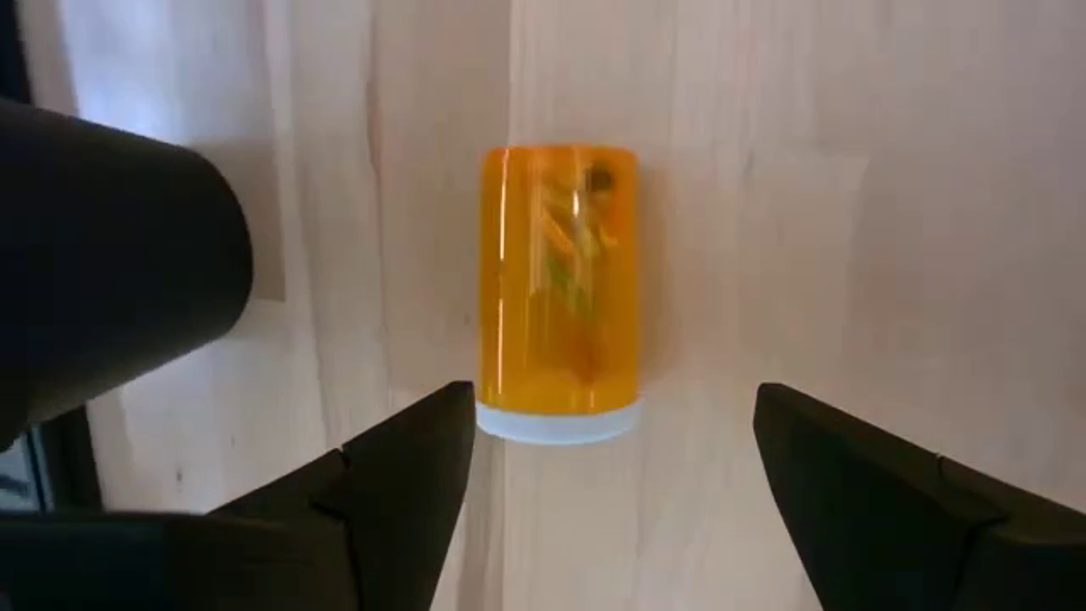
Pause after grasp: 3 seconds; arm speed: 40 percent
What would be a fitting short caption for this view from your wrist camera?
Orange container on pale wood
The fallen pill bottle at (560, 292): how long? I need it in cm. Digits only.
6.5
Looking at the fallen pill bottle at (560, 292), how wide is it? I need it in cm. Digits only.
3.7
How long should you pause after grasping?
3 seconds
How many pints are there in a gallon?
There are 8 pints in a gallon.
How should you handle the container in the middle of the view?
Grip it gently across its sides so it doesn't roll, crack or pop open.
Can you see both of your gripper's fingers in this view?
Yes, a dark finger shows on each side near the bottom.
